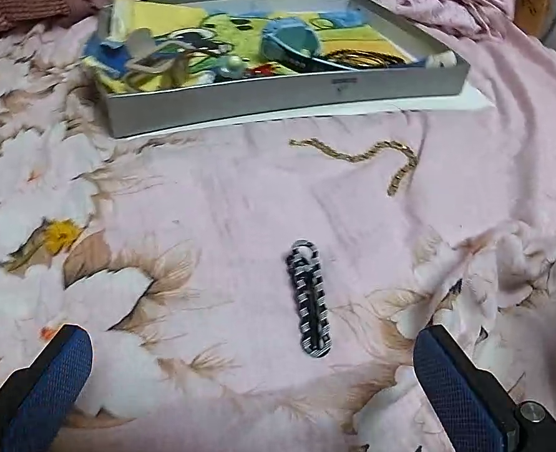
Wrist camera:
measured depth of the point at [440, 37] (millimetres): 478
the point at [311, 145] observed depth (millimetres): 266
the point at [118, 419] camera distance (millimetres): 120
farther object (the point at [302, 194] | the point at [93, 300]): point at [302, 194]
